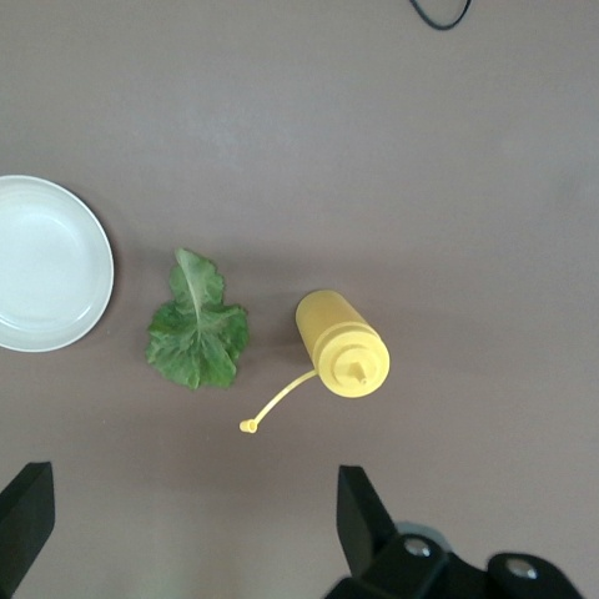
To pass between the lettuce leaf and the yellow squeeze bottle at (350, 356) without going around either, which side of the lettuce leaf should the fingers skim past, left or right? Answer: right
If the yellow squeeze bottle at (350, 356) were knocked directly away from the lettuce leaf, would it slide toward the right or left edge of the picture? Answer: right
